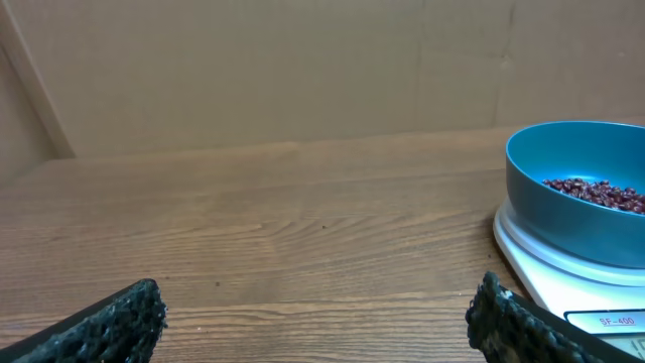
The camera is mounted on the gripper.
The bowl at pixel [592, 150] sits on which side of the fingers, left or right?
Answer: right
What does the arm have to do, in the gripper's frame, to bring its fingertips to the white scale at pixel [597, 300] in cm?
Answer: 20.9 cm to the right / 11.8 cm down / 11.2 cm forward
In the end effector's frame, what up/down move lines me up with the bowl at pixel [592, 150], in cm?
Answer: 4.7 cm down
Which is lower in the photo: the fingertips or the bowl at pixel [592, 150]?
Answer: the fingertips
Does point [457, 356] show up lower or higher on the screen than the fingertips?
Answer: lower
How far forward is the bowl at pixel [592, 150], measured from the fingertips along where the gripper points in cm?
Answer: roughly 24.9 cm
